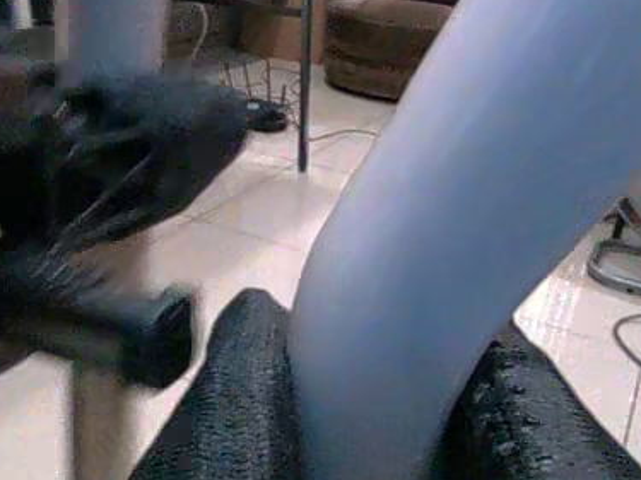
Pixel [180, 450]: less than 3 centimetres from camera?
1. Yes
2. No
2. No
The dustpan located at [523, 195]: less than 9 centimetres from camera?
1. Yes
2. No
1. Yes
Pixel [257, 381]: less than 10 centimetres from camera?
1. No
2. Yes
2. Yes
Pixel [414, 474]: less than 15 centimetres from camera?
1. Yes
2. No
1. Yes
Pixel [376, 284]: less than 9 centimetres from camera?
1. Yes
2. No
1. Yes
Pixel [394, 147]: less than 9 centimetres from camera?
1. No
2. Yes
2. Yes
